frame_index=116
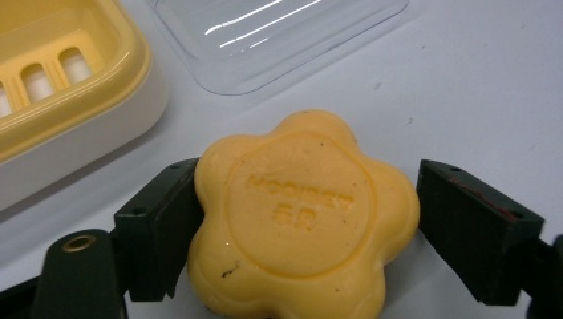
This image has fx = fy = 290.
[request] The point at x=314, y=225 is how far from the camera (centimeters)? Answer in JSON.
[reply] {"estimate_cm": 7}
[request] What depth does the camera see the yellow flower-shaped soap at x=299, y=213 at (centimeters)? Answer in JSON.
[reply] {"estimate_cm": 7}
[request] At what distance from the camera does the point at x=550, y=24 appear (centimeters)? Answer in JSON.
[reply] {"estimate_cm": 14}
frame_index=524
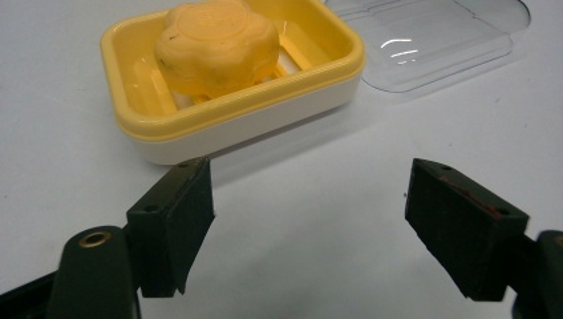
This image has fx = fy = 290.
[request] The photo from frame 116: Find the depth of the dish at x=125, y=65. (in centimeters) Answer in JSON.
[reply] {"estimate_cm": 9}
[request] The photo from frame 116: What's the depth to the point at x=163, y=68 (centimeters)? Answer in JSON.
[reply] {"estimate_cm": 14}
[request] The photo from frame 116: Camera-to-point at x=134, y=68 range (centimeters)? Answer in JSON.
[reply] {"estimate_cm": 10}
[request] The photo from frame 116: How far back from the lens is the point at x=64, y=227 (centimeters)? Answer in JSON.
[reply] {"estimate_cm": 11}
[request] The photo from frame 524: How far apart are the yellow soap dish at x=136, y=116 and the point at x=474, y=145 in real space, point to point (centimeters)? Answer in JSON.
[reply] {"estimate_cm": 17}
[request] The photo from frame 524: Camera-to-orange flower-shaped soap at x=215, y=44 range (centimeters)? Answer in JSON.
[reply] {"estimate_cm": 14}
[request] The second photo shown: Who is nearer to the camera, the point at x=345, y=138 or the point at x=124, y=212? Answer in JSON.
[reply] {"estimate": "point at x=124, y=212"}
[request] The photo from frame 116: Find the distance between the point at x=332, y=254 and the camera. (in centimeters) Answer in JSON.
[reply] {"estimate_cm": 7}
